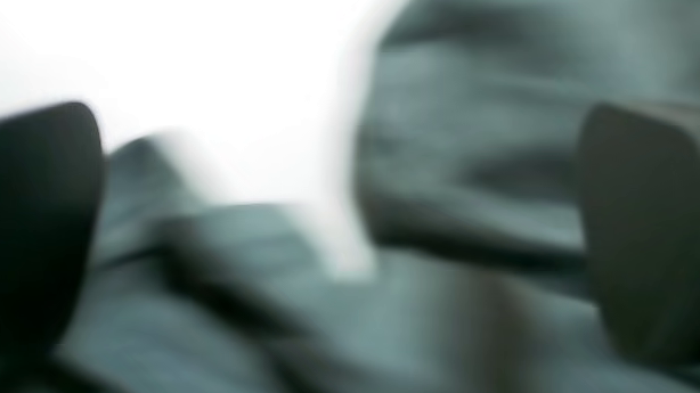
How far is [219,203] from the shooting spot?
165 mm

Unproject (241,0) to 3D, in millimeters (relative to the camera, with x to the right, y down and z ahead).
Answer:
(-30, -53, 167)

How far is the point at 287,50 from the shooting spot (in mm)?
173

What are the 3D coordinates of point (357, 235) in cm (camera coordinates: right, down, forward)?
(0.2, 1.0, 16.5)

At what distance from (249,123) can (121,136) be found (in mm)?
33

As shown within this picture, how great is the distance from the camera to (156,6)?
0.158 m

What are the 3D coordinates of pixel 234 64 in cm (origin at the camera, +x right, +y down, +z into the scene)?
(-3.1, -3.6, 16.7)

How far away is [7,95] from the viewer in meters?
0.146

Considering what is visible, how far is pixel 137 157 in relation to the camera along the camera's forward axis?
0.520 ft

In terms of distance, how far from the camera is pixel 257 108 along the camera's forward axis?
17.1 centimetres

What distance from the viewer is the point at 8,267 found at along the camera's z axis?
73 millimetres

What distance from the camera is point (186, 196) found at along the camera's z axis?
16.1 cm

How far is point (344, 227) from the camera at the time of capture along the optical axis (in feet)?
0.546
